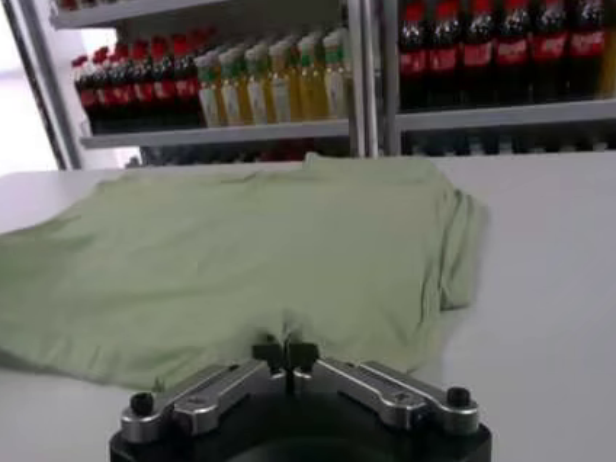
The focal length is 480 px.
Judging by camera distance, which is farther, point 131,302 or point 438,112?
point 438,112

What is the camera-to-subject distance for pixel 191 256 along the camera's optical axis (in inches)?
20.86

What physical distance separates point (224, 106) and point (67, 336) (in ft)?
3.345

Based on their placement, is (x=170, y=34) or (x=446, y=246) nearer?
(x=446, y=246)

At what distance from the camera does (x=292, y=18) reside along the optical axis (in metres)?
1.494

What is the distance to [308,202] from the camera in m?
0.624

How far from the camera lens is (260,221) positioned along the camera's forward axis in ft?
1.946

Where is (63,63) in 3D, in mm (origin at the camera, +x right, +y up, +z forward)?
(-1128, 773, 2157)

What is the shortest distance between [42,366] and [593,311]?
44.5cm

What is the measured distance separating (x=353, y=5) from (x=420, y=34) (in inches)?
7.60

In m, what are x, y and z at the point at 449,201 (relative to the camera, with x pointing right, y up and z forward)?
(0.160, 0.033, 0.562)

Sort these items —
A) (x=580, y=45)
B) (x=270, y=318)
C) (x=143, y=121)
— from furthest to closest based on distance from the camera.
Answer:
(x=143, y=121) > (x=580, y=45) > (x=270, y=318)

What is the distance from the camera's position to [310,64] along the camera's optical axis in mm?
1244

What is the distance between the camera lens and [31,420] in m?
0.339

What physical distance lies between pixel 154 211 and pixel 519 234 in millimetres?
456

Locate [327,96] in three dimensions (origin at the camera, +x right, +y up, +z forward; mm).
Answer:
(48, 343, 1252)

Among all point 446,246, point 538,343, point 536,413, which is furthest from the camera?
point 446,246

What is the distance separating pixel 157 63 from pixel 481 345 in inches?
49.84

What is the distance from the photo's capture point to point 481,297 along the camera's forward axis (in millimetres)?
414

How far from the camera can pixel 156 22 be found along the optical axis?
1.618 m

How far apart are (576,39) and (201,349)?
3.486 feet

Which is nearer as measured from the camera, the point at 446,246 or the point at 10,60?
the point at 446,246

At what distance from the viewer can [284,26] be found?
1512 millimetres
